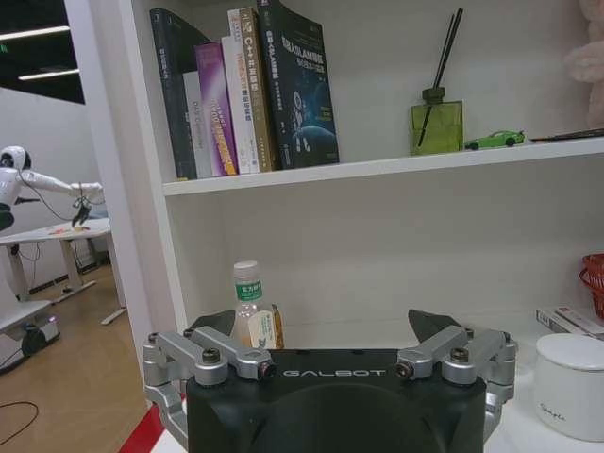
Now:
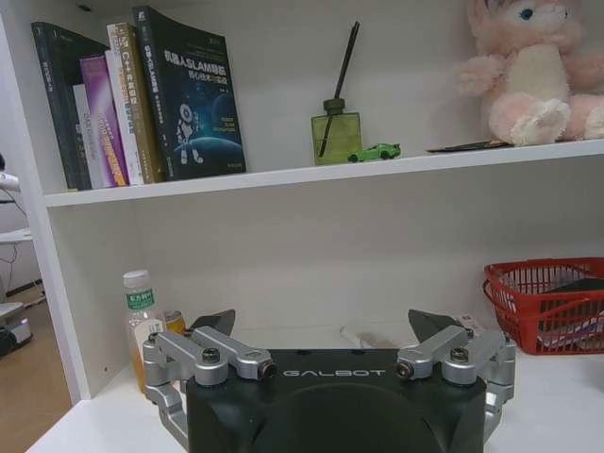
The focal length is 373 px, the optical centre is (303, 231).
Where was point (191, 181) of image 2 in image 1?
[320, 168]
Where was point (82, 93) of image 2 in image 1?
[194, 81]
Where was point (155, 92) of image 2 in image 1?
[275, 78]
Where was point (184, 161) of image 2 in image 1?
[298, 149]
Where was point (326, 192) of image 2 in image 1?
[418, 183]
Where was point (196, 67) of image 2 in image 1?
[302, 54]
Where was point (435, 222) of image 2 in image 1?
[530, 212]
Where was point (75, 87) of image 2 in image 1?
[185, 74]
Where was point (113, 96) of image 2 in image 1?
[227, 84]
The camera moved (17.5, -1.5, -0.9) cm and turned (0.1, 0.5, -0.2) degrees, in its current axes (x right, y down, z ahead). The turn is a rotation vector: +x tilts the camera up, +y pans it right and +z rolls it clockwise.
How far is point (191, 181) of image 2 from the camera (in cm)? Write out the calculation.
Match in image 1: (320, 168)
Lens distortion: small
Without the rotation = (320, 168) rotated by (-0.1, -0.5, 0.2) degrees = (317, 169)
Parallax in x = 317 - 191 = 126 px
Pixels from centre = 317 - 303 = 14 px
Depth = (focal length · move right - pixels from centre · move ahead) / parallax = (373 · 17.5 - 14 · (-0.9)) / 126 = (6527.5 - (-12.6)) / 126 = 6540.1 / 126 = 51.9 cm
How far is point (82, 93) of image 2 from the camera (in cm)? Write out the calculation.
Match in image 1: (194, 81)
Lens distortion: small
Without the rotation = (194, 81) rotated by (-0.1, -0.5, 0.2) degrees = (191, 81)
Parallax in x = 191 - 82 = 109 px
Pixels from centre = 191 - 303 = -112 px
Depth = (focal length · move right - pixels from centre · move ahead) / parallax = (373 · 17.5 - (-112) · (-0.9)) / 109 = (6527.5 - 100.8) / 109 = 6426.7 / 109 = 59.0 cm
